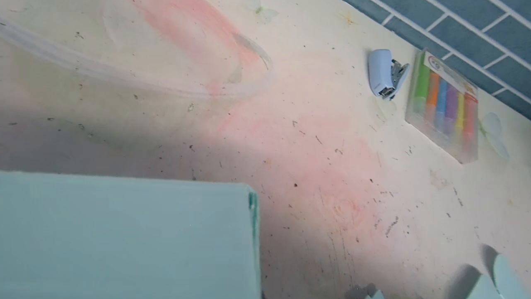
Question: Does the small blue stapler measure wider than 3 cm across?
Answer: yes

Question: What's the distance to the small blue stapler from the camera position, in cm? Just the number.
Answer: 35.1

